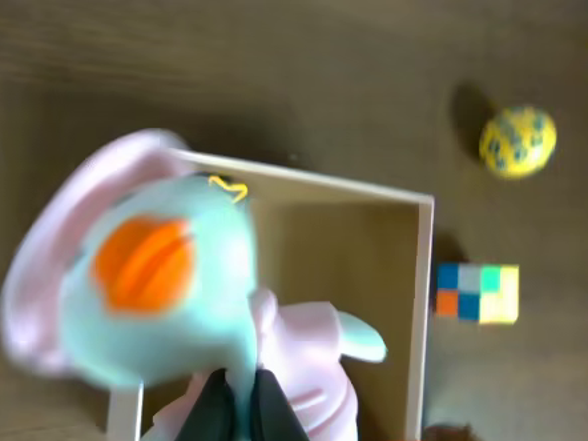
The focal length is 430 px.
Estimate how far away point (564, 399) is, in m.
0.505
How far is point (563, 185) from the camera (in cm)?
51.4
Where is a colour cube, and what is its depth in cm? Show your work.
Pixel: (476, 287)
Opposite edges: (477, 265), (477, 321)
Size in pixels = 321 - 265 = 56 px
Physical size: about 5.0 cm
Distance from the camera = focal length * physical size / size in pixels = 430 * 5.0 / 56 = 38.4 cm
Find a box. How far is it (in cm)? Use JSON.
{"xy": [343, 228], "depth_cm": 37.5}
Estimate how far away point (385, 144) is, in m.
0.412
